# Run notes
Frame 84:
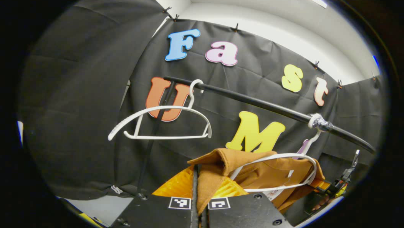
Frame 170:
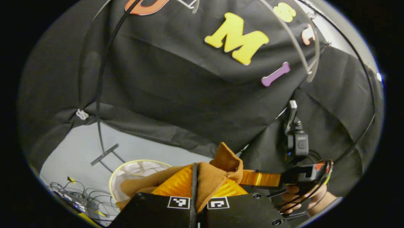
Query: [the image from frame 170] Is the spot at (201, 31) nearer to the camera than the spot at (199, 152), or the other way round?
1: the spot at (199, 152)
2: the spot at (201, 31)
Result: 2: the spot at (201, 31)
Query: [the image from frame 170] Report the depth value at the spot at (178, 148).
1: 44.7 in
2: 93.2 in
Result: 1: 44.7 in
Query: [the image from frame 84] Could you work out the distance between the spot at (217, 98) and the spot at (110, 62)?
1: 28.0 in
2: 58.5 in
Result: 1: 28.0 in
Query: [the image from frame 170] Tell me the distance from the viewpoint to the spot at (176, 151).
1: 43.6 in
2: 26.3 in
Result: 1: 43.6 in
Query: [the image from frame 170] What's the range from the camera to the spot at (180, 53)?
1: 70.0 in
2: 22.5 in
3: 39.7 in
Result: 2: 22.5 in
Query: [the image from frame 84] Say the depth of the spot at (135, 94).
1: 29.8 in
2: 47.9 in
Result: 1: 29.8 in
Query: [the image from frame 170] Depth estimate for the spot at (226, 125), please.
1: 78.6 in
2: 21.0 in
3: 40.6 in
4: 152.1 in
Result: 3: 40.6 in
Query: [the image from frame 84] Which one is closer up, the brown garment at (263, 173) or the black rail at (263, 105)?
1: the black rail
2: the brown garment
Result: 2: the brown garment
